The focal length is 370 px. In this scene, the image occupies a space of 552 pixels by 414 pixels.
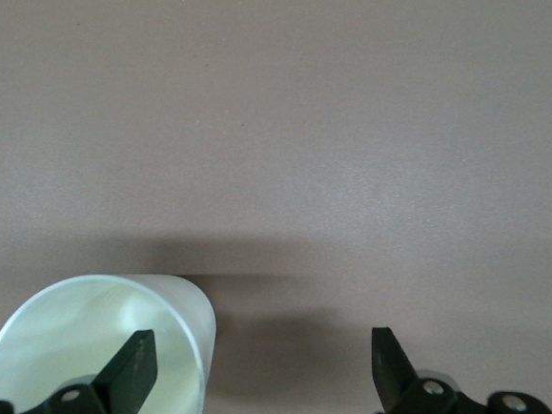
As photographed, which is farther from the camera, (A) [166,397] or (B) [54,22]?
(B) [54,22]

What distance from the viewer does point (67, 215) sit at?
217mm

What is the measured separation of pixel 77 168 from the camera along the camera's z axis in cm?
21.8

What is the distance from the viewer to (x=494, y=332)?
0.667 ft

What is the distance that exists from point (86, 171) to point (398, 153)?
0.598 ft

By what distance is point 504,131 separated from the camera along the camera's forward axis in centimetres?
20.9

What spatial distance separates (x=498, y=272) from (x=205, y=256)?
167 mm

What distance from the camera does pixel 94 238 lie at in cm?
21.6

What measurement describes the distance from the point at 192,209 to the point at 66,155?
8.2cm

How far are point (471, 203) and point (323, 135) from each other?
94mm

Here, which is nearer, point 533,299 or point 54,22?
point 533,299

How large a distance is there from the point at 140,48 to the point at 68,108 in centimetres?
5.6

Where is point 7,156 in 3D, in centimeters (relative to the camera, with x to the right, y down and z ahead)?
(-15.9, -3.0, 22.1)

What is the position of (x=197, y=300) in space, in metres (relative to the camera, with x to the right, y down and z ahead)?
(-0.039, 0.047, 0.189)

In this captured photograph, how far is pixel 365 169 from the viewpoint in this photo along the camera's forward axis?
21.1cm

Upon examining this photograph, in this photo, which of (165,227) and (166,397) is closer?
(166,397)

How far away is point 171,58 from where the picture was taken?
8.65 inches

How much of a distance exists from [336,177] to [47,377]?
16.6cm

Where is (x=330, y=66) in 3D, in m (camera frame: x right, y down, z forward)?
(0.032, -0.083, 0.216)

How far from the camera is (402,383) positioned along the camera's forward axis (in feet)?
0.368

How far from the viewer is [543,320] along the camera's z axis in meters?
0.202
